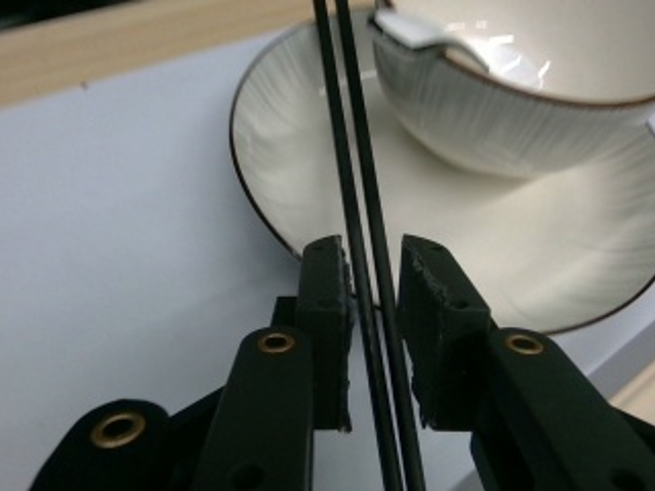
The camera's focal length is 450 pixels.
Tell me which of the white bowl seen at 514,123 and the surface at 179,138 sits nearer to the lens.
white bowl seen at 514,123
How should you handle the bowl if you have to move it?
Gently, keeping it level.
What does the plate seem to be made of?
Glazed ceramic.
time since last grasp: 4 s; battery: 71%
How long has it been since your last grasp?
4 seconds.
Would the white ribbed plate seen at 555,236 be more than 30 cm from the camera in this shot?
nope
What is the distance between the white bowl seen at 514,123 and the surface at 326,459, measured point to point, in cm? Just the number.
12
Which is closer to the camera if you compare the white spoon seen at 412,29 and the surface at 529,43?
white spoon seen at 412,29
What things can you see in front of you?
I can see a bowl with a spoon in it, a plate under the bowl, and two thin black sticks between my gripper jaws.
